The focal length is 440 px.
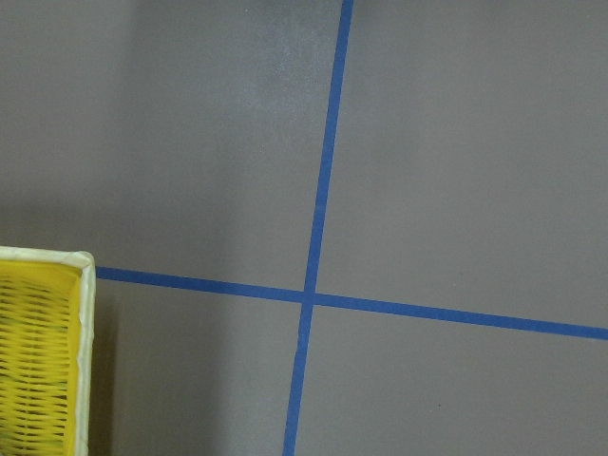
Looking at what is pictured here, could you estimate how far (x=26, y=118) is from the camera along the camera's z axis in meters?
0.38

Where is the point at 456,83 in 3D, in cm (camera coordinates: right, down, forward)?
(14.1, -13.3, 40.6)

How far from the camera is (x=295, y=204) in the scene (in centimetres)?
38.7

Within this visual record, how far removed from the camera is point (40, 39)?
38.0cm

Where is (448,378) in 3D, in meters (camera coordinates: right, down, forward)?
(0.128, 0.135, 0.388)

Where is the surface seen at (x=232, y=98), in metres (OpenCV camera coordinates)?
(-0.064, -0.114, 0.389)

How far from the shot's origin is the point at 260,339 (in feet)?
1.24

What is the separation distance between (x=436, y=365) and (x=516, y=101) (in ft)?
0.83

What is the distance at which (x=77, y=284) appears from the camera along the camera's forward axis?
305 mm

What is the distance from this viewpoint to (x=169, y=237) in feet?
1.24

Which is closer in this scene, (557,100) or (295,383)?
(295,383)

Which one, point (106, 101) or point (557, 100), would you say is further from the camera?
point (557, 100)

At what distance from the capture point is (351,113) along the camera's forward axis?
397 millimetres

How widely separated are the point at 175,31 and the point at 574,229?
406 mm

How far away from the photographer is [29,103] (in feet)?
1.23

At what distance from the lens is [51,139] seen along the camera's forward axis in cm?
37.5

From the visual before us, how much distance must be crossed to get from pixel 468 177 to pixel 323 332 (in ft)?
0.63

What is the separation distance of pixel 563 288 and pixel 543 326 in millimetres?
40

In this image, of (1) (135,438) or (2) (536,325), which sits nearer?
(1) (135,438)

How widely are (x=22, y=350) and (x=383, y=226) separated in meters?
0.31

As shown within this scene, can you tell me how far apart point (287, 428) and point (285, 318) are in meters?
0.09
